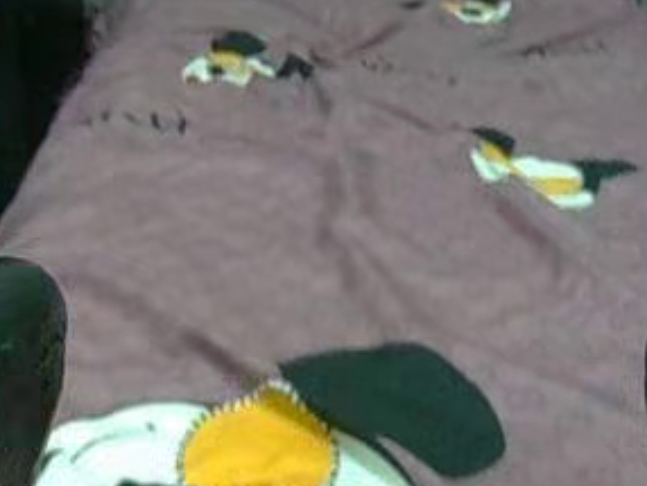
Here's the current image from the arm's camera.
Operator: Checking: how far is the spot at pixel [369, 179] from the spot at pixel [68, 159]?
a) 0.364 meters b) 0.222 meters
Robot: b)
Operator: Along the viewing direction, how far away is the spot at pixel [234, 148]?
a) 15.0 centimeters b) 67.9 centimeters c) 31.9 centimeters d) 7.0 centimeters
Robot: b)
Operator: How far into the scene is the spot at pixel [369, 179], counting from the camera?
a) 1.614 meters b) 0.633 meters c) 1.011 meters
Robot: b)
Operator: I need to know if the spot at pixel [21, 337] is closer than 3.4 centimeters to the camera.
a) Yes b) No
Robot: b)
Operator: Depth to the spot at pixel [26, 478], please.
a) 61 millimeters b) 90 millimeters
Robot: b)
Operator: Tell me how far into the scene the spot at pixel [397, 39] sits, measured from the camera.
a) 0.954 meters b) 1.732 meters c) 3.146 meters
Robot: a)
